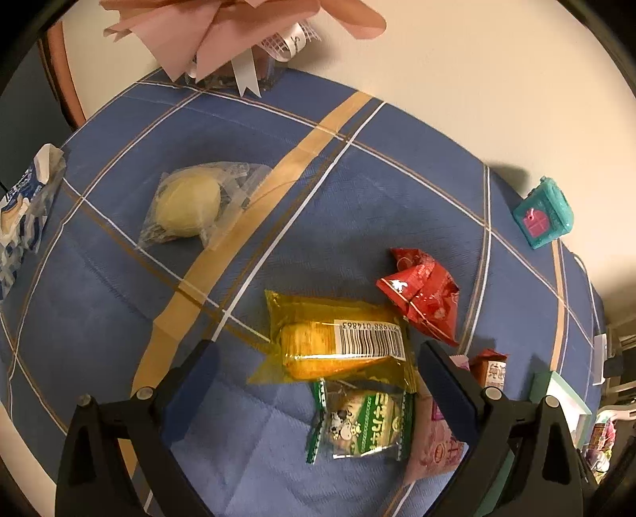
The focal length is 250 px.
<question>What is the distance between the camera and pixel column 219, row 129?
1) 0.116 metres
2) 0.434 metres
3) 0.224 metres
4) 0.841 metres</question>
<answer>3) 0.224 metres</answer>
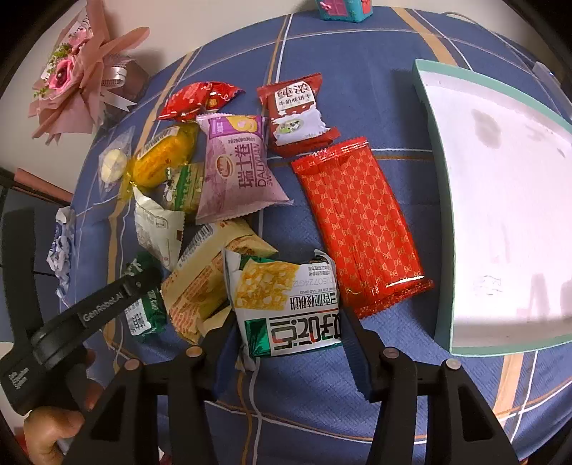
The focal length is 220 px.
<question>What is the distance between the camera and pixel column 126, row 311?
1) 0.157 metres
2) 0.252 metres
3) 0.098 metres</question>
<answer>1) 0.157 metres</answer>
